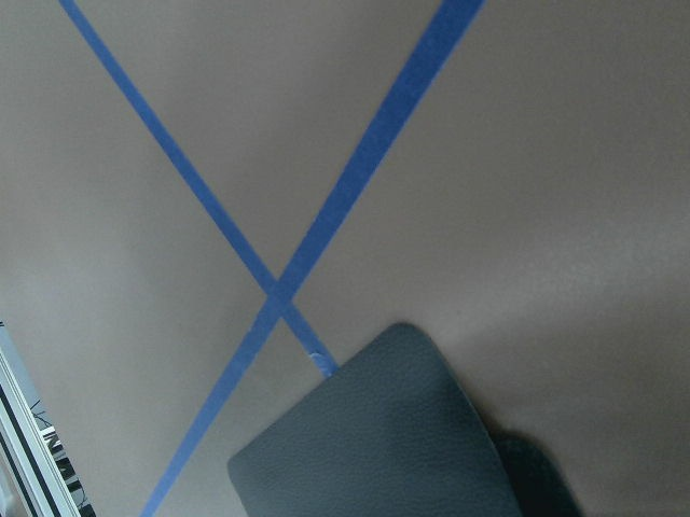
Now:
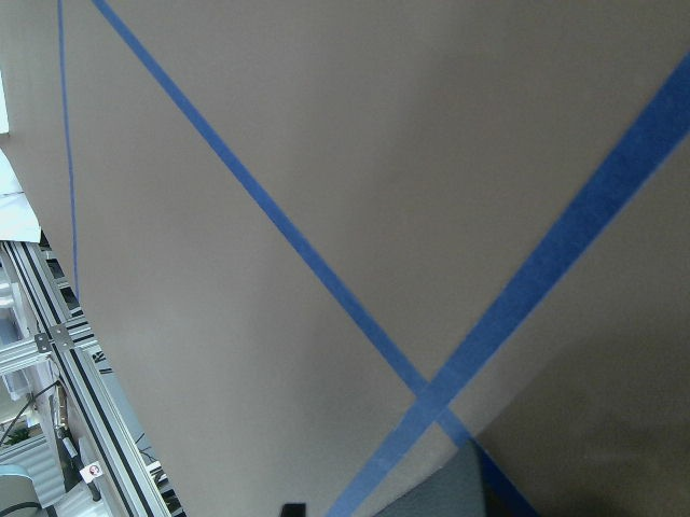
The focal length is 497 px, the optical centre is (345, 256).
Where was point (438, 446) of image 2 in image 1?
[283, 340]
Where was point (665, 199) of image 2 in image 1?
[446, 96]
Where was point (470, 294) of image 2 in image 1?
[310, 192]
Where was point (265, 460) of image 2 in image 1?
[140, 382]
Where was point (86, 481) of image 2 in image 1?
out of view
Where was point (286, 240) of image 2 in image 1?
[163, 152]
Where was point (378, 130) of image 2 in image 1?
[243, 39]
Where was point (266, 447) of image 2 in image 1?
[141, 368]
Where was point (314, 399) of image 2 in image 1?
[184, 311]
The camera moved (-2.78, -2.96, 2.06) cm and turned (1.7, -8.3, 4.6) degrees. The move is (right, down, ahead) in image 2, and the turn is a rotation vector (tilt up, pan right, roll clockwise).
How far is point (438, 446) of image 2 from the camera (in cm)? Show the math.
In image 1: (283, 340)
Lens distortion: small
Corrected for the turn = (283, 340) rotated by (-1.7, 8.3, -4.6) degrees = (363, 356)
Shift in y = 356 - 446 = -90 px
Pixels from centre = 356 - 256 = 100 px
Depth = (focal length * move down - pixels from centre * move ahead) / shift = (497 * (-2.96) - 100 * 2.06) / (-90) = (-1471.12 - 206) / (-90) = -1677.12 / (-90) = 18.6 cm
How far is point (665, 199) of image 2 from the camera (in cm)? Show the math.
In image 1: (446, 96)
Lens distortion: small
Corrected for the turn = (446, 96) rotated by (-1.7, 8.3, -4.6) degrees = (509, 96)
Shift in x = 509 - 665 = -156 px
Pixels from centre = 509 - 345 = 164 px
Depth = (focal length * move right - pixels from centre * move ahead) / shift = (497 * (-2.78) - 164 * 2.06) / (-156) = (-1381.66 - 337.84) / (-156) = -1719.5 / (-156) = 11.0 cm
